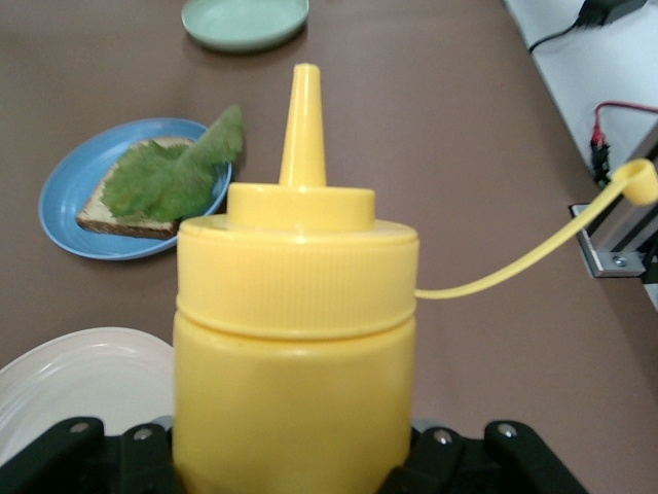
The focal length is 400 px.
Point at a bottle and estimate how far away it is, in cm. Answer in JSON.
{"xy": [295, 324], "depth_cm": 7.4}
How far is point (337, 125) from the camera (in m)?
0.486
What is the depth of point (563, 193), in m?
0.415
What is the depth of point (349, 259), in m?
0.077
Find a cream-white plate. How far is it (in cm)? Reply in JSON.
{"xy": [110, 375], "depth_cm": 31.6}
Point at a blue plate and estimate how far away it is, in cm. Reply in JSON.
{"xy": [72, 182], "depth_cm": 42.8}
